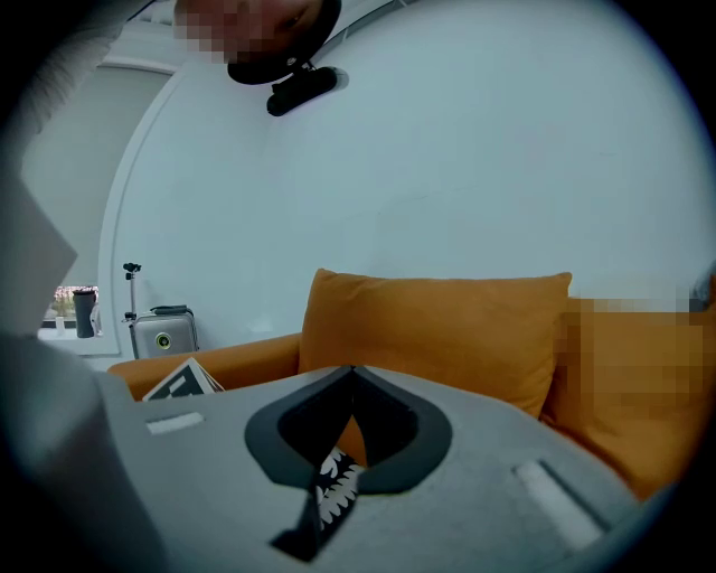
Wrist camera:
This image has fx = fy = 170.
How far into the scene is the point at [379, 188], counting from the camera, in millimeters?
466 millimeters
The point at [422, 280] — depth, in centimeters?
25.1 centimeters
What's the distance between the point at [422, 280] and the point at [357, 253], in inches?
11.8 inches
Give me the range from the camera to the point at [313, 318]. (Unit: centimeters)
34.7 centimeters
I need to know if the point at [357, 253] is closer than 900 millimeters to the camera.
Yes
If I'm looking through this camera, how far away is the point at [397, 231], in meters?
0.435 meters
